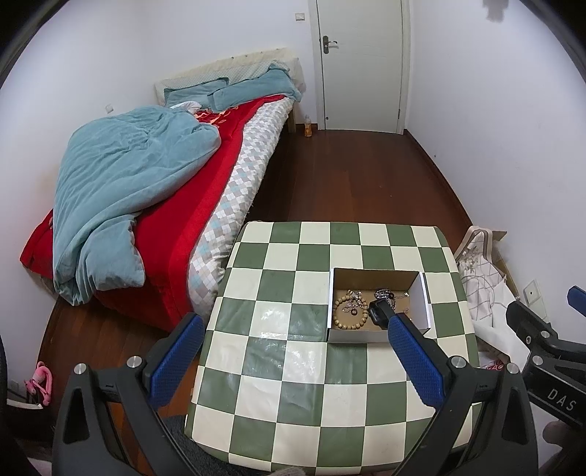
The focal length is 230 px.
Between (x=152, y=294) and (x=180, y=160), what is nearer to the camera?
(x=152, y=294)

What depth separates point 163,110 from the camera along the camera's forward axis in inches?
39.96

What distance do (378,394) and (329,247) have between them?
0.344 meters

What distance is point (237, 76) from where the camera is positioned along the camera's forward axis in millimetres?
1637

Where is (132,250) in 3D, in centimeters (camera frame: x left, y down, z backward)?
(40.6, 0.5, -45.4)

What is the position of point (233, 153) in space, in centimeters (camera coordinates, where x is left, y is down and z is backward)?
(25.5, -38.9, -83.7)

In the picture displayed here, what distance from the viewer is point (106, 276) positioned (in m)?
0.410

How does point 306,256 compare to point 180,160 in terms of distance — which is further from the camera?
point 180,160

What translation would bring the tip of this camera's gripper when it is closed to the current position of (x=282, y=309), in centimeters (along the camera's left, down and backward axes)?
(2.5, 8.9, -30.9)

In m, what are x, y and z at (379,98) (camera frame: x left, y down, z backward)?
(-0.847, -1.499, -1.769)

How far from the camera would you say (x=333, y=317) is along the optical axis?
412 millimetres

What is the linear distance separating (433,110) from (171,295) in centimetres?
205.0

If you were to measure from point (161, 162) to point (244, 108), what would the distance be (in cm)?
97.9

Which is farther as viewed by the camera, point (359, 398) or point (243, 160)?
point (243, 160)

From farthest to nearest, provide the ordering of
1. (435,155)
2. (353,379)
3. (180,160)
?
(435,155) > (180,160) > (353,379)

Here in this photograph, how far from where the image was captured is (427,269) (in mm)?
465

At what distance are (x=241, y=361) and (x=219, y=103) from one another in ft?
6.219

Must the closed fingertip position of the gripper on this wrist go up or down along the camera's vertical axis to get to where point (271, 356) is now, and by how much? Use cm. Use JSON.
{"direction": "down", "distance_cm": 16.3}

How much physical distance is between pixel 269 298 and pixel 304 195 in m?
1.053

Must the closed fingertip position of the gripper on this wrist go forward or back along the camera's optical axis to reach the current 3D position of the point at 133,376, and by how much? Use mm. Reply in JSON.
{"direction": "back", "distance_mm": 74}

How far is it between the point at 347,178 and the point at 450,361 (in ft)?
5.131

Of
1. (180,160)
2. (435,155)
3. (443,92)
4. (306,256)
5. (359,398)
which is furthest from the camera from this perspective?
(435,155)

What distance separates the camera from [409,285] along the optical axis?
1.379ft

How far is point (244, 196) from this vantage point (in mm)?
721

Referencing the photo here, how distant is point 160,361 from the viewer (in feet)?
0.225

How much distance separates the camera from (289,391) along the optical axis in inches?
13.05

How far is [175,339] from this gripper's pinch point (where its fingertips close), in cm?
7.1
